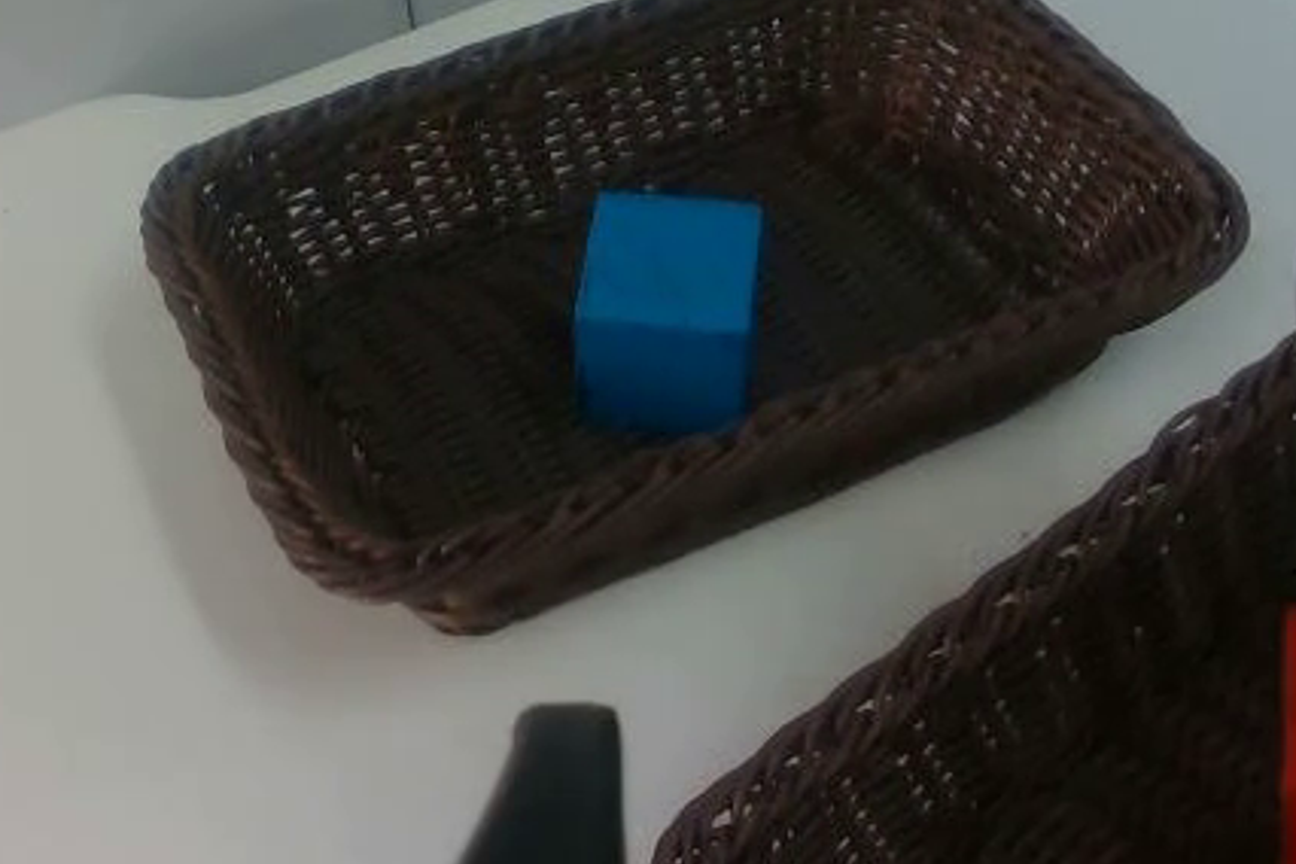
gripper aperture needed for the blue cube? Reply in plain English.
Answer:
Best guess: 1.9 inches.
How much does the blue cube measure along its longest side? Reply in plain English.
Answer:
I'd say 2.7 inches.
